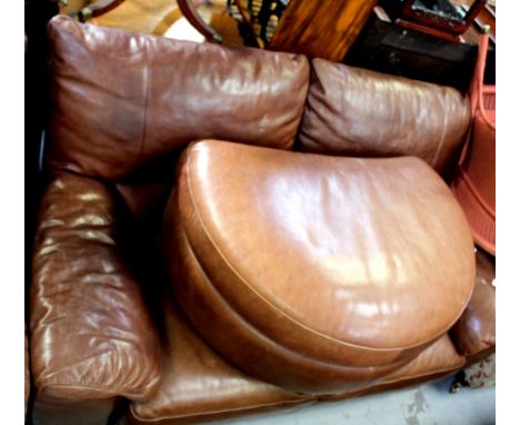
- From this vantage point, how far off is point 92,290 in metres?
- 1.90m
- I want to know how far the leather back cushion seen at 162,97 is from the camera. Use metres.
- 2.09m
- Estimate how far the leather back cushion seen at 162,97 lies from point 390,312 in the physical scene. Use metres.
- 0.91m
- Depth reading at the sofa armrest seen at 88,302 in metres?
- 1.87m
